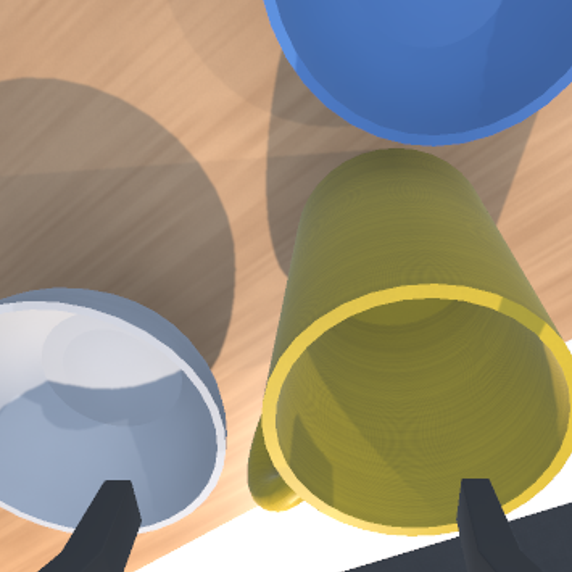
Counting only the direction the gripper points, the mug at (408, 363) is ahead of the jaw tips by 8 centimetres.
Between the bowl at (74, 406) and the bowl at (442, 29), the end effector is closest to the bowl at (442, 29).
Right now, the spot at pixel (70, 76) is 15 centimetres from the gripper tips.
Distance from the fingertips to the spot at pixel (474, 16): 15 centimetres.
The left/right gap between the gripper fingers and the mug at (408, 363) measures 3 centimetres to the right.
